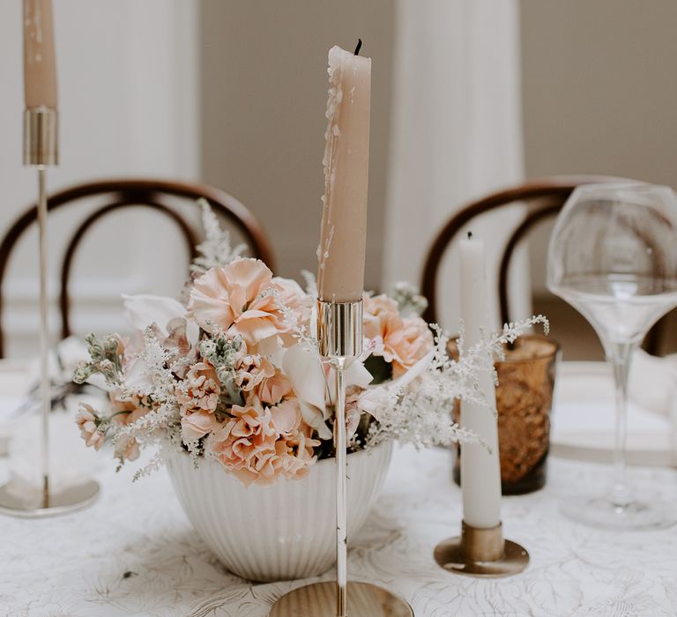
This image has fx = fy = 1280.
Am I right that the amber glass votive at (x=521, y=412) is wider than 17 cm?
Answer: no
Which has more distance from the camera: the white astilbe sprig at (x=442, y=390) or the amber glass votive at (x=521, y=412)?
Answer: the amber glass votive
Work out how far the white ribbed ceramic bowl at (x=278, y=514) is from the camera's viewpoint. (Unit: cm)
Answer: 76.7 cm
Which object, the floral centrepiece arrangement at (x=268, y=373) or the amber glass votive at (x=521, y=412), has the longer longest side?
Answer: the floral centrepiece arrangement
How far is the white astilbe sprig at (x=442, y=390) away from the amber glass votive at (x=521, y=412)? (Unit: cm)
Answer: 16.2 cm
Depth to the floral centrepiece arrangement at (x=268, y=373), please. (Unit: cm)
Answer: 74.4 cm
